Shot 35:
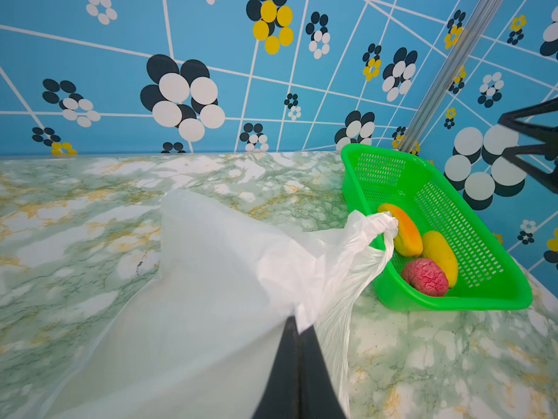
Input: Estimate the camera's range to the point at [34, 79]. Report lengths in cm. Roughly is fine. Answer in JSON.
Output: {"result_cm": 41}
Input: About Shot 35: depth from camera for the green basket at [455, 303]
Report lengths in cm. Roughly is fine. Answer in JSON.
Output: {"result_cm": 32}
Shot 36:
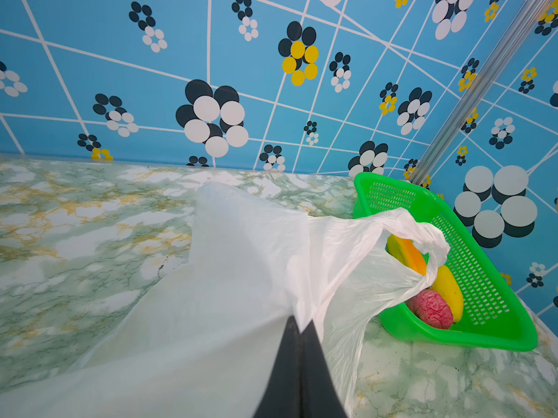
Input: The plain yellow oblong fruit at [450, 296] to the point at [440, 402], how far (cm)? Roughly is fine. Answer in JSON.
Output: {"result_cm": 16}
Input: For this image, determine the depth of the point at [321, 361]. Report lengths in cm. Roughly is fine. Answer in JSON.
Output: {"result_cm": 7}
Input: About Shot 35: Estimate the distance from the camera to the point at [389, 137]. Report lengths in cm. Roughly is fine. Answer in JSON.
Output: {"result_cm": 78}
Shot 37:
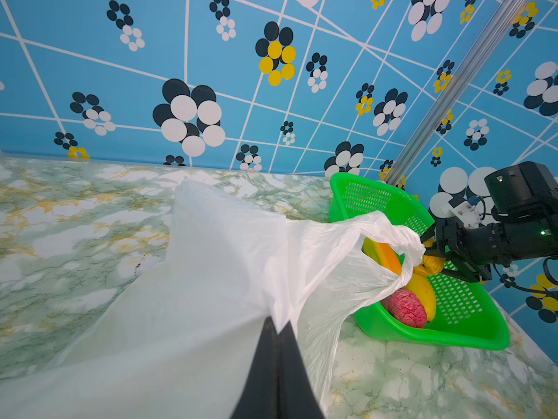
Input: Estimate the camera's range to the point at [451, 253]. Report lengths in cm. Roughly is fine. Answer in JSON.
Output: {"result_cm": 41}
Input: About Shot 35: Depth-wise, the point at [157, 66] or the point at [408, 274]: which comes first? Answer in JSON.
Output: {"result": "point at [408, 274]"}
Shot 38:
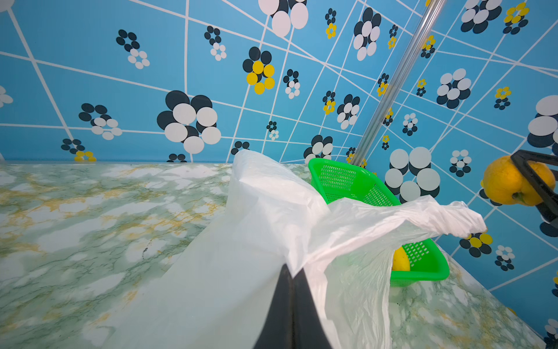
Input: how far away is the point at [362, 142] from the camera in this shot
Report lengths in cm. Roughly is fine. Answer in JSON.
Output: {"result_cm": 92}
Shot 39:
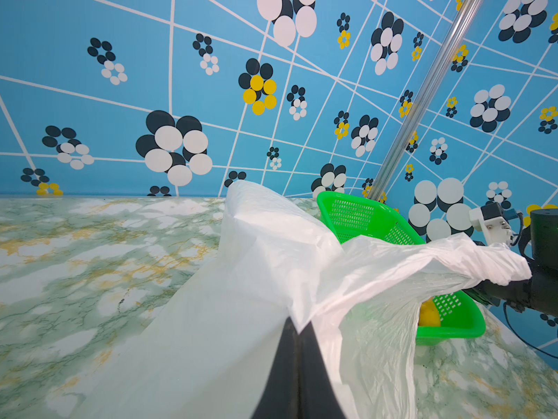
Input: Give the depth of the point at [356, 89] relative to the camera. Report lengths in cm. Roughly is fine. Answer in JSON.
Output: {"result_cm": 65}
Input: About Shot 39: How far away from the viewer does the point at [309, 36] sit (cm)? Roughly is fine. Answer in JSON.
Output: {"result_cm": 53}
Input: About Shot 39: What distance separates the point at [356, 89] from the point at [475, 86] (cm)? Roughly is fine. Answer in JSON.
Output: {"result_cm": 35}
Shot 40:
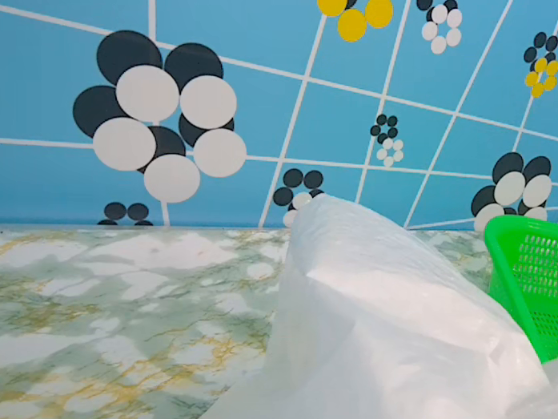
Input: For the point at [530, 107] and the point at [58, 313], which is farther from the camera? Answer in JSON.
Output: {"result": "point at [530, 107]"}
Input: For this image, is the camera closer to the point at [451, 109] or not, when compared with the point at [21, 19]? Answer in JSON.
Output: {"result": false}
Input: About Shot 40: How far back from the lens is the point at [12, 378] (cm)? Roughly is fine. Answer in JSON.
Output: {"result_cm": 46}
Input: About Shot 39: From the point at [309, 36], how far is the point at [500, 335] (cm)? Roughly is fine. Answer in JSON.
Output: {"result_cm": 79}
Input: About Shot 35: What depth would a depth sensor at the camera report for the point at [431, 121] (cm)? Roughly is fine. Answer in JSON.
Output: {"result_cm": 73}
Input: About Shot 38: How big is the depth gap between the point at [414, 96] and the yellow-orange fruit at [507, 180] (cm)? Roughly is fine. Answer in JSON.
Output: {"result_cm": 50}
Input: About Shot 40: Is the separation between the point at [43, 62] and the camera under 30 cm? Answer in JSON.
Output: {"result": false}
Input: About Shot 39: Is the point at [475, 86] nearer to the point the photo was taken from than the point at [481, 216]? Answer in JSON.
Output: {"result": false}
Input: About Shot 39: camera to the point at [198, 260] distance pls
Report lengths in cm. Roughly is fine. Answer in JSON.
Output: {"result_cm": 46}
